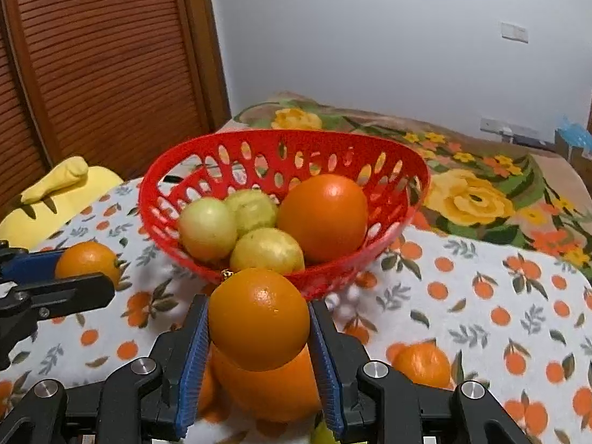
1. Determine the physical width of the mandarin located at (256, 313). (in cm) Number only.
3.5
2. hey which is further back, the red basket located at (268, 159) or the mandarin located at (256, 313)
red basket
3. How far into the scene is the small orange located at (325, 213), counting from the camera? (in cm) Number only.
27.2
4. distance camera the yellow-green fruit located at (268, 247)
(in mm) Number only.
256
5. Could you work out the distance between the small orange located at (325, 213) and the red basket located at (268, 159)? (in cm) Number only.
13.2
